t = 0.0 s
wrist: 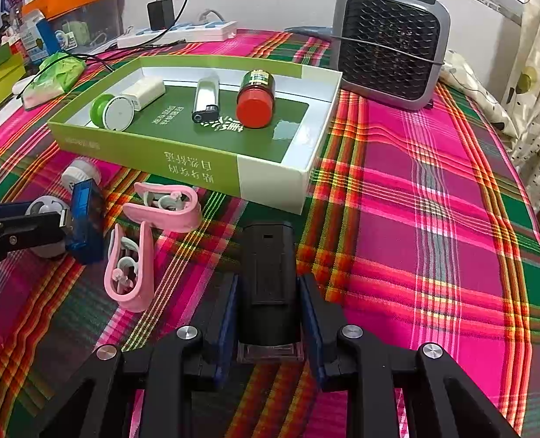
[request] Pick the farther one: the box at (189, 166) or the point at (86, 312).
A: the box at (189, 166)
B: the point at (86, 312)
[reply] A
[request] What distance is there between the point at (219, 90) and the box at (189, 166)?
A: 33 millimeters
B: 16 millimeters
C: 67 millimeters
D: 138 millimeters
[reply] D
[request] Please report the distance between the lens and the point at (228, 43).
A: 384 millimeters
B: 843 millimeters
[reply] A
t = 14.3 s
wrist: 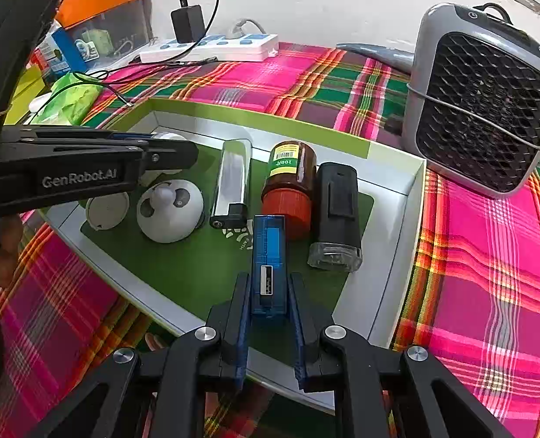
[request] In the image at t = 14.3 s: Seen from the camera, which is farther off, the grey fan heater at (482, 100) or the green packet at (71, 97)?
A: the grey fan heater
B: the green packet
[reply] B
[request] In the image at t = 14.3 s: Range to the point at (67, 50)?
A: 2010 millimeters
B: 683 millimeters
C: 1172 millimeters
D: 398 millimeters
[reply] D
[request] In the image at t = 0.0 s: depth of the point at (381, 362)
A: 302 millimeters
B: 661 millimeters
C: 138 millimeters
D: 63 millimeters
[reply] D
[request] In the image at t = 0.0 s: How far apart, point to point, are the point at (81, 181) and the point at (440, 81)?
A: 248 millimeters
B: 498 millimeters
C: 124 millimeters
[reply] B
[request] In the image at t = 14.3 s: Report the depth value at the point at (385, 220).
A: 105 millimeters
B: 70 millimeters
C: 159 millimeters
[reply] C
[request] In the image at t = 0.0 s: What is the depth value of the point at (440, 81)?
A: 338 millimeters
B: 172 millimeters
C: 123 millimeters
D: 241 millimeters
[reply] A
